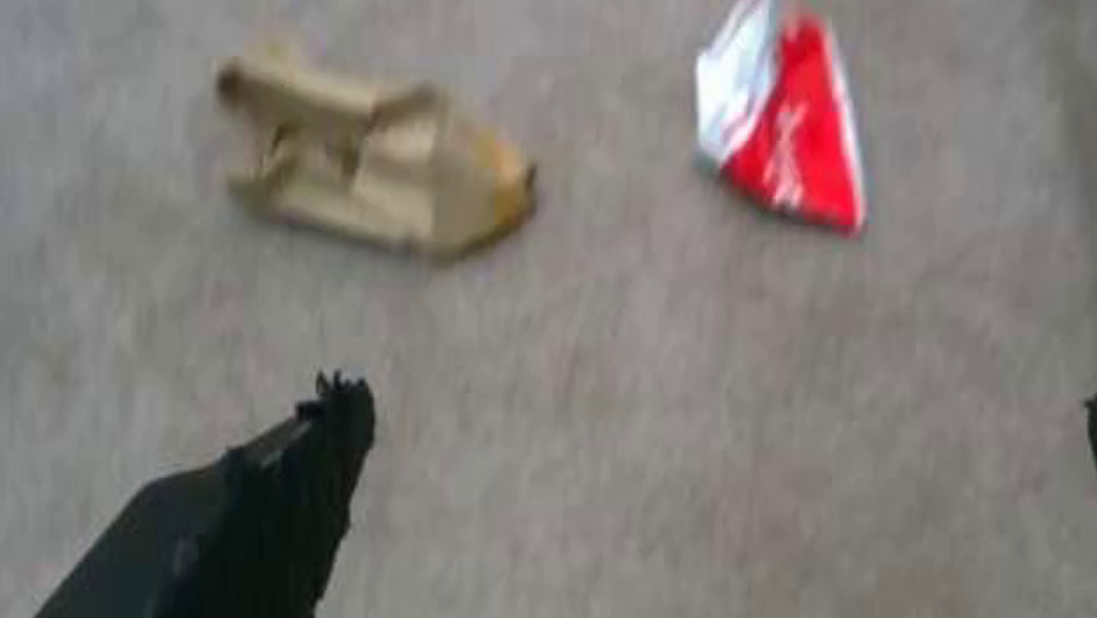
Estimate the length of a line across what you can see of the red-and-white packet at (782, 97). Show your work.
Actual size ≈ 10.0 cm
Endpoints: (698, 112), (847, 86)
Size in the image = √((847 − 698)² + (112 − 86)²) = 151 px
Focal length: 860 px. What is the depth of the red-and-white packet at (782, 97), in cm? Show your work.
Distance = focal length × actual size / size in the image = 860 × 10.0 / 151 = 57.0 cm
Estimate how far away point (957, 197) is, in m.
0.523
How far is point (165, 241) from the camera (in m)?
0.507
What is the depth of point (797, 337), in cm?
46.3
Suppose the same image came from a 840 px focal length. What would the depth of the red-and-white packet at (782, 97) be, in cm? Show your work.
Distance = focal length × actual size / size in the image = 840 × 10.0 / 151 = 55.6 cm
